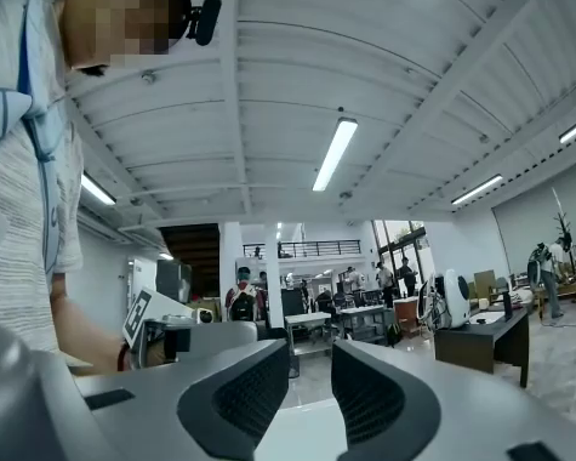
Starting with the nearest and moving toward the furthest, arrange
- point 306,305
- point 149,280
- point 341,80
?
point 341,80
point 306,305
point 149,280

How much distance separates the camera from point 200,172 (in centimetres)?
253.8

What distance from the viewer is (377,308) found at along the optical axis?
9.259ft

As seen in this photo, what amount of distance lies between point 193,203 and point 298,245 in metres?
2.500

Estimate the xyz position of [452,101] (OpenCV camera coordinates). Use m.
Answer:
(1.731, -1.498, 1.340)

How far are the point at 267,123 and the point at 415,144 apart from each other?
1.943m

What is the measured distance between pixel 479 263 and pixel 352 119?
464.8cm

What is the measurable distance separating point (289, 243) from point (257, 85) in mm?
3449

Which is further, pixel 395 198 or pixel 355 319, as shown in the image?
pixel 395 198

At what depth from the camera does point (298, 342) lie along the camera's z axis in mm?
2916

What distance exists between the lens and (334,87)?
4.846 feet

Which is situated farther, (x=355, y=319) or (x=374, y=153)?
(x=355, y=319)

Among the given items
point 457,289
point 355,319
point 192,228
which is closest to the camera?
point 457,289

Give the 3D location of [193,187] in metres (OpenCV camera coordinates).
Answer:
(-1.338, -0.620, 2.494)

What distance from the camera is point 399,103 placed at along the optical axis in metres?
1.538

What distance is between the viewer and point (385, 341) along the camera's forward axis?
2.636 metres

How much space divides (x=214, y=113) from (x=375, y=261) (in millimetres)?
4250

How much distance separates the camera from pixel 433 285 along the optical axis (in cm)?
102.2

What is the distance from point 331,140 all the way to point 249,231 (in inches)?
135.24

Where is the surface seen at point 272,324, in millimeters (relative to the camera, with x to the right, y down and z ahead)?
(-285, 1519, 2765)

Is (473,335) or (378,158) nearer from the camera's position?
(473,335)

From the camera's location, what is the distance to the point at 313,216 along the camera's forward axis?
358.3 centimetres

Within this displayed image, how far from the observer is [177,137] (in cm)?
190.2
